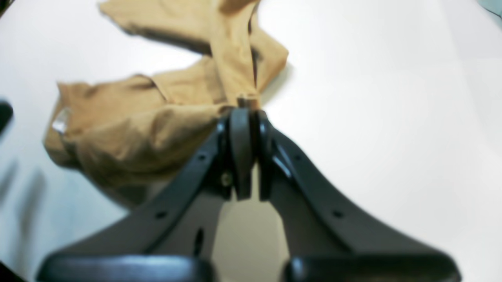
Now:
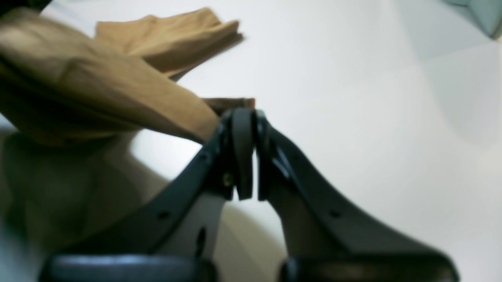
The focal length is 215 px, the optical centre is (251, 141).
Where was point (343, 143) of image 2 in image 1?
[367, 139]
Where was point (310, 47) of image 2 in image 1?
[346, 28]
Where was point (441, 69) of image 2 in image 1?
[485, 72]
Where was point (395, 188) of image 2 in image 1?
[415, 193]
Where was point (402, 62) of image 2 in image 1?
[444, 59]
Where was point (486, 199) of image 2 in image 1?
out of view
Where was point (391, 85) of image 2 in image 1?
[428, 82]
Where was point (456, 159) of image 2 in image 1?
[484, 172]
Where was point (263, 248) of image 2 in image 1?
[271, 233]
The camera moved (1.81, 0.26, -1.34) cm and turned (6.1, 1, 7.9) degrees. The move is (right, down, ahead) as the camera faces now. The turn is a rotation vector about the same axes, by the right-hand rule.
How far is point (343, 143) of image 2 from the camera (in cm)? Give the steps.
Match in image 1: (367, 139)
Lens distortion: small
With the camera's turn undone = (367, 139) rotated by (-6.1, -1, -7.9) degrees = (363, 146)
Parallax in x = 363 - 343 = 20 px
Pixels from centre = 363 - 251 = 112 px
Depth = (focal length * move right - pixels from centre * move ahead) / parallax = (215 * 1.81 - 112 * (-1.34)) / 20 = (389.15 - (-150.08)) / 20 = 539.23 / 20 = 27.0 cm
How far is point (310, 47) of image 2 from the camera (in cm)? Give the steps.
Match in image 1: (346, 28)
Lens distortion: small
With the camera's turn undone = (346, 28) rotated by (-6.1, -1, -7.9) degrees = (323, 46)
Parallax in x = 323 - 310 = 13 px
Pixels from centre = 323 - 251 = 72 px
Depth = (focal length * move right - pixels from centre * move ahead) / parallax = (215 * 1.81 - 72 * (-1.34)) / 13 = (389.15 - (-96.48)) / 13 = 485.63 / 13 = 37.4 cm
